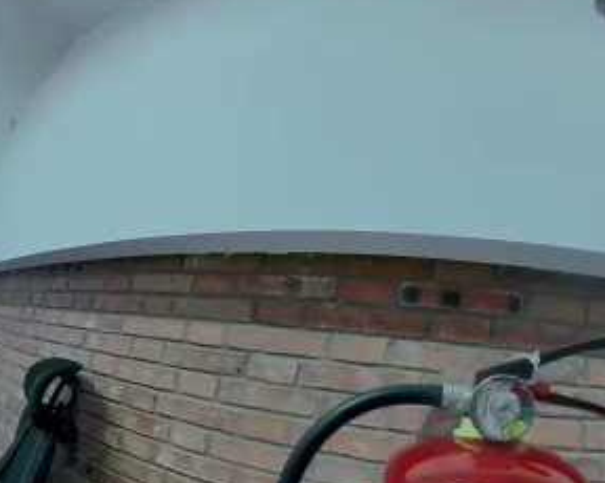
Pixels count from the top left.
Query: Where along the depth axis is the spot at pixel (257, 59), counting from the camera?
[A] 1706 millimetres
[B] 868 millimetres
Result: B
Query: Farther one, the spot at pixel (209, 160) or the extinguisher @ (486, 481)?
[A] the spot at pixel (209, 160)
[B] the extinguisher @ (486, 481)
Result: A
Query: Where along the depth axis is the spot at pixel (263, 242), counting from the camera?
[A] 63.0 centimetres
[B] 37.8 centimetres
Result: A
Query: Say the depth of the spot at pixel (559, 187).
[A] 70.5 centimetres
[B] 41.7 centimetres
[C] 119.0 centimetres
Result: B
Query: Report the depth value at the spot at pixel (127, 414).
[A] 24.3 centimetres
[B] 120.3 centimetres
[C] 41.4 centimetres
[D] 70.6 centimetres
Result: D
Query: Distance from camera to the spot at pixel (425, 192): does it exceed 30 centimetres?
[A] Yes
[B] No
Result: A
